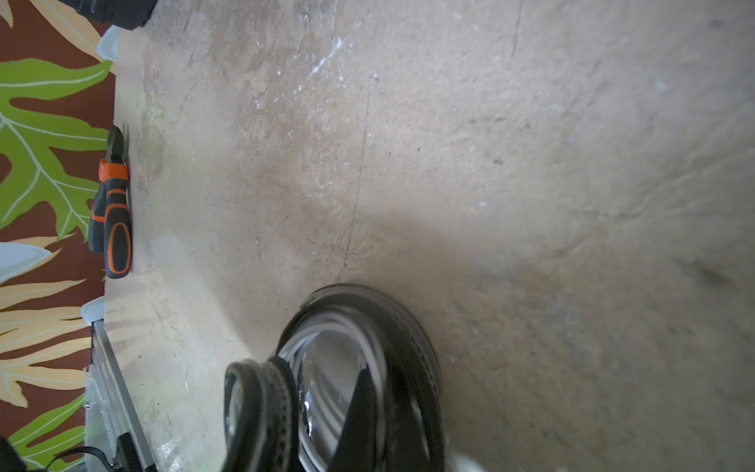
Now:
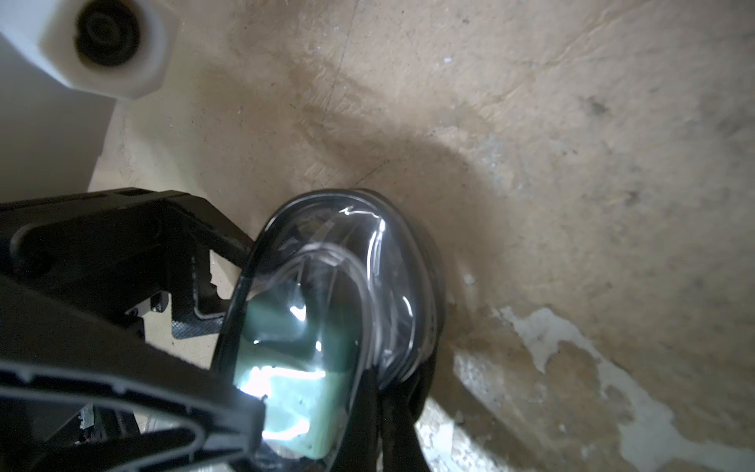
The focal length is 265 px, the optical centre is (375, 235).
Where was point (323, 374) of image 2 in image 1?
out of view
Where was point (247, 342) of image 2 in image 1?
out of view
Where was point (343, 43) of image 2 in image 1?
[356, 179]
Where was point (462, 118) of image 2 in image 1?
[515, 272]
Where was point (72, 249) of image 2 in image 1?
moved
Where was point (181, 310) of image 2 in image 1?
moved
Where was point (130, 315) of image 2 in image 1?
out of view
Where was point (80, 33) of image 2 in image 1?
moved
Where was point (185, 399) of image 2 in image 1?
moved
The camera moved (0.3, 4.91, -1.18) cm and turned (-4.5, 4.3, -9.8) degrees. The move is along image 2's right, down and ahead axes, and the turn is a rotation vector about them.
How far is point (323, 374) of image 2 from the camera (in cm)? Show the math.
In image 1: out of view, so can't triangulate
Depth by eye ≈ 8.9 cm
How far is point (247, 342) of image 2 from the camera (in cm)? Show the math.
In image 1: out of view, so can't triangulate
Depth by eye ≈ 10.2 cm
